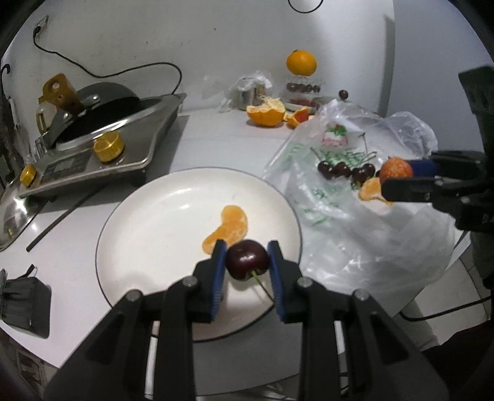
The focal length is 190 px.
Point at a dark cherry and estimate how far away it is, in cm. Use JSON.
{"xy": [247, 260], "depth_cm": 10.6}
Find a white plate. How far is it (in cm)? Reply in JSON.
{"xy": [148, 213], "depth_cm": 18.8}
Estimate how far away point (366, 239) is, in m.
0.174
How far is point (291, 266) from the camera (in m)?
0.092
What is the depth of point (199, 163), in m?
0.300
